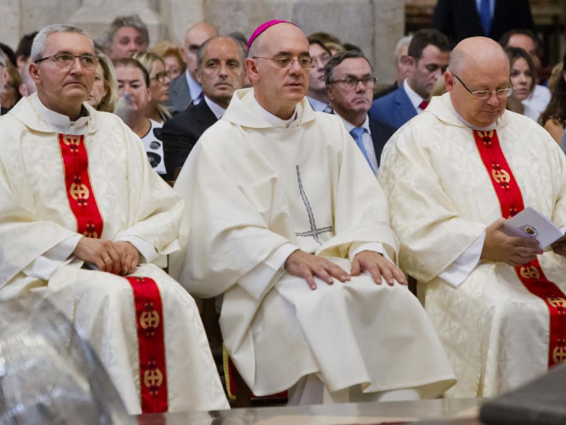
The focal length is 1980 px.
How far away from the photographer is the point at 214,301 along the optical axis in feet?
33.1

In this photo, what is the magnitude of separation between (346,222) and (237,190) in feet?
2.26

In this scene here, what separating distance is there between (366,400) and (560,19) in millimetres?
13973

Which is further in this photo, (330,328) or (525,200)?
(525,200)

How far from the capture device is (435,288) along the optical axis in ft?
33.2

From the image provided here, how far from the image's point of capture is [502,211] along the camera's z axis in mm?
10413

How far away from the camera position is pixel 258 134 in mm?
10289

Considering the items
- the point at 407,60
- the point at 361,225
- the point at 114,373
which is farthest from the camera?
the point at 407,60

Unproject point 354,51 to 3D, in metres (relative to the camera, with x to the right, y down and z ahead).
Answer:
(0.49, -1.10, 13.59)

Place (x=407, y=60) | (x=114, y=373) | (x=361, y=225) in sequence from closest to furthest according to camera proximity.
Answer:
(x=114, y=373) → (x=361, y=225) → (x=407, y=60)

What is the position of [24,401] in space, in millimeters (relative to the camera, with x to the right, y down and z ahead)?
(-387, 283, 2957)

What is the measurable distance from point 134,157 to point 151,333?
5.25 feet

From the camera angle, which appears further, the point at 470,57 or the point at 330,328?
the point at 470,57

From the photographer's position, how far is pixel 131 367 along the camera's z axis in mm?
8696

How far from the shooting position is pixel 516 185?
34.6 ft

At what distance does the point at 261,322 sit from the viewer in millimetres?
9320

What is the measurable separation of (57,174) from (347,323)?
1.75 meters

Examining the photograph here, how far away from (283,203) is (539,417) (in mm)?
7883

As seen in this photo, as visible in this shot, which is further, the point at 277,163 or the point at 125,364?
the point at 277,163

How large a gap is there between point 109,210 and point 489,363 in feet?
6.60

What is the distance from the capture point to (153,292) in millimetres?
8735

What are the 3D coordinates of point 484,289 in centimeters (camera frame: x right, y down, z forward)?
(99, 38, 969)

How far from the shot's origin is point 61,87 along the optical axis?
31.9 feet
